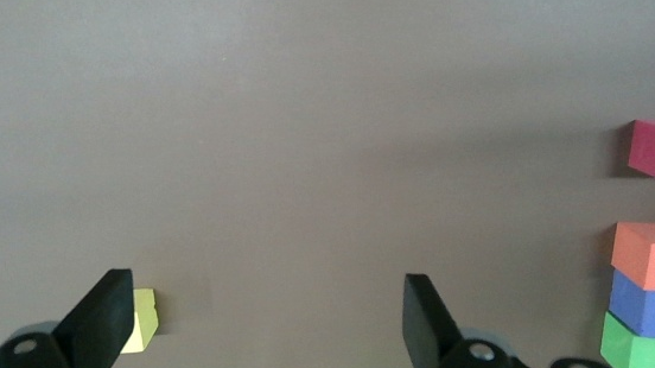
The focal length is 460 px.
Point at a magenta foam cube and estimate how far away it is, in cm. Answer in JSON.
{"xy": [652, 157], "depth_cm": 53.0}
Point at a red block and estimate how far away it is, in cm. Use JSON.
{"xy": [643, 246], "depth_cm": 54.3}
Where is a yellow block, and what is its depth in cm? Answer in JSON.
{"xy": [145, 313], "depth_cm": 62.9}
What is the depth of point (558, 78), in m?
0.56
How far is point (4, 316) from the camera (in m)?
0.66
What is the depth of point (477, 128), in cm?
57.8
